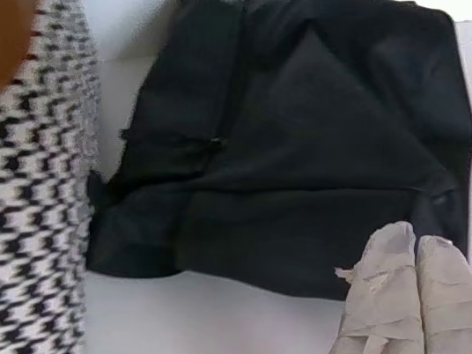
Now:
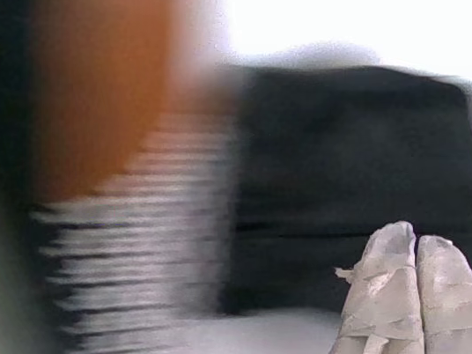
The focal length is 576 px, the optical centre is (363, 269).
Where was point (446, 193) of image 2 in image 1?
[413, 141]
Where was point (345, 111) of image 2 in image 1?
[309, 45]
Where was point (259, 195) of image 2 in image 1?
[203, 144]
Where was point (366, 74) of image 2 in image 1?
out of view
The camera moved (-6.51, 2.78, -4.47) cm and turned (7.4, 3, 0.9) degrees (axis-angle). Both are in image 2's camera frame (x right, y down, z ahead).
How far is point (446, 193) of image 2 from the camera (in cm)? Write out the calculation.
Same point in image 1: (413, 141)
Lens distortion: small
With the camera's turn undone = (413, 141) rotated by (-7.4, -3, -0.9) degrees = (381, 217)
Disparity in x = 381 - 446 = -65 px
Pixels from centre = 381 - 363 = 18 px
Depth = (focal length * move right - pixels from centre * move ahead) / disparity = (576 * (-6.51) - 18 * (-4.47)) / (-65) = (-3749.76 - (-80.46)) / (-65) = -3669.3 / (-65) = 56.5 cm
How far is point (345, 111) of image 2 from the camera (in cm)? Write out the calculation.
Same point in image 1: (309, 45)
Lens distortion: small
With the camera's turn undone = (309, 45) rotated by (-7.4, -3, -0.9) degrees = (278, 127)
Disparity in x = 278 - 345 = -67 px
Pixels from centre = 278 - 363 = -85 px
Depth = (focal length * move right - pixels from centre * move ahead) / disparity = (576 * (-6.51) - (-85) * (-4.47)) / (-67) = (-3749.76 - 379.95) / (-67) = -4129.71 / (-67) = 61.6 cm
